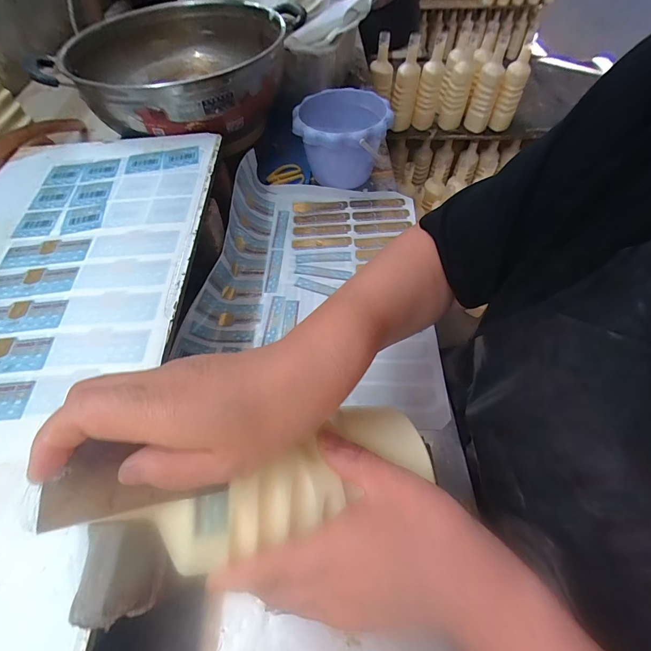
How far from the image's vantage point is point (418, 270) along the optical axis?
28.2 centimetres

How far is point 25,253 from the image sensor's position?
375mm

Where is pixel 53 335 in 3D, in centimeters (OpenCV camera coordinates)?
(-25.0, 0.9, 31.5)

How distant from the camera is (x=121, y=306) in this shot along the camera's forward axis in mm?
329

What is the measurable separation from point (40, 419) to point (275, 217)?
422 mm

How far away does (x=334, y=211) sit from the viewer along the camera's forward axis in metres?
0.583

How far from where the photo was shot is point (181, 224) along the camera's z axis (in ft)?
1.249

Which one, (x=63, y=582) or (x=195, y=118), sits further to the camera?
(x=195, y=118)

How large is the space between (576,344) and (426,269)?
115mm

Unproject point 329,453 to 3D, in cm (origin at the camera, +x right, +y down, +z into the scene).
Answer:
(0.2, 8.1, 22.2)

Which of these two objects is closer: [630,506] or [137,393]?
[137,393]

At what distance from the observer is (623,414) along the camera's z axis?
7.82 inches

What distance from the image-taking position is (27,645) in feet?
0.674

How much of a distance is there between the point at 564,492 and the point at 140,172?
0.535 m

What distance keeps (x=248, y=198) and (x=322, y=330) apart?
0.402 meters

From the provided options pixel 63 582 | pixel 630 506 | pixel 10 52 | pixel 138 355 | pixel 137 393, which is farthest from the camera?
pixel 10 52

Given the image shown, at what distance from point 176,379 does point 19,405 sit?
216 mm

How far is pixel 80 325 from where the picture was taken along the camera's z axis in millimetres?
319

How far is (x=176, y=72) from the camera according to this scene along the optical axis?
1.976 feet

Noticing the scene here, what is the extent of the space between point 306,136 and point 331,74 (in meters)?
0.300

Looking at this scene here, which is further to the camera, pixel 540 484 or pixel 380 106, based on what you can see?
pixel 380 106

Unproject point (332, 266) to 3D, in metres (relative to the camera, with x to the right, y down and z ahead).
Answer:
(0.010, -0.087, 0.512)

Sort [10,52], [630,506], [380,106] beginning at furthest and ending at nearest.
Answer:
1. [10,52]
2. [380,106]
3. [630,506]
